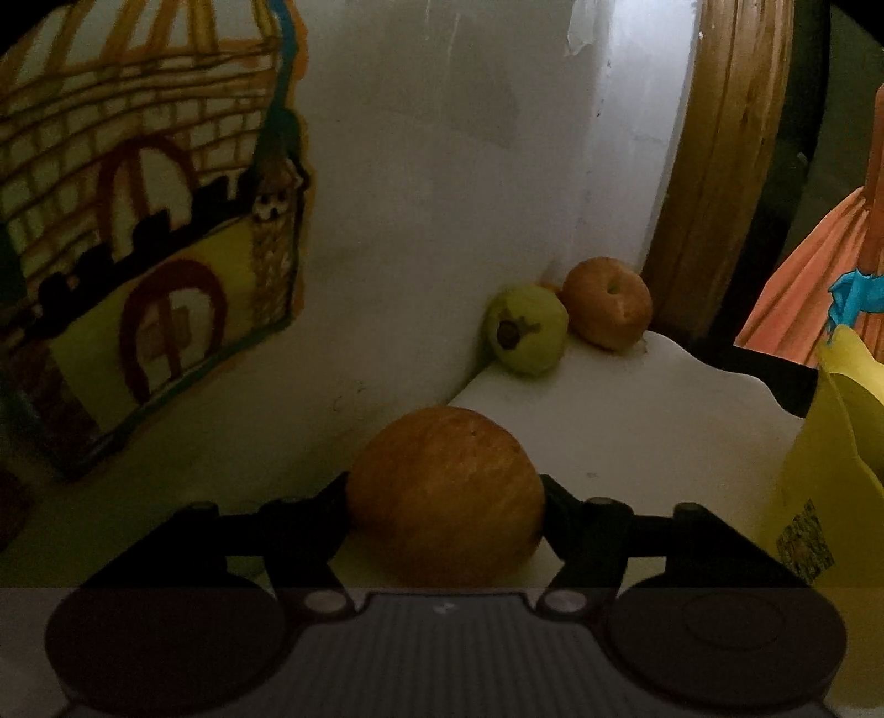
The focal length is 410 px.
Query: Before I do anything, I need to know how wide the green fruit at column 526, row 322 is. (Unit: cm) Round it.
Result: about 5 centimetres
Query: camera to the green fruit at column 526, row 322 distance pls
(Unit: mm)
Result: about 220 millimetres
